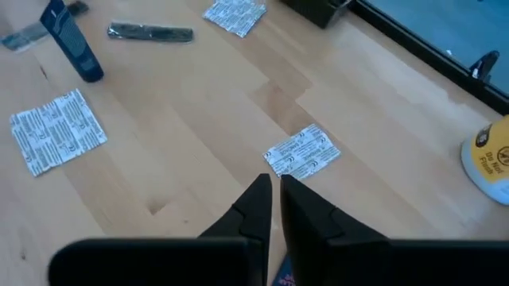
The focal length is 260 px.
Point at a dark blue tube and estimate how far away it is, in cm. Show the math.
Location: (57, 20)
Edge pixels: (61, 48), (83, 35)
Size in the image = √((83 − 61)² + (48 − 35)²) = 26 px
Actual size ≈ 3.0 cm
Distance from the camera = focal length × actual size / size in the image = 260 × 3.0 / 26 = 30.0 cm
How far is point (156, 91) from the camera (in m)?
0.352
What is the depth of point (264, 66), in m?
0.394
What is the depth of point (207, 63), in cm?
38.4
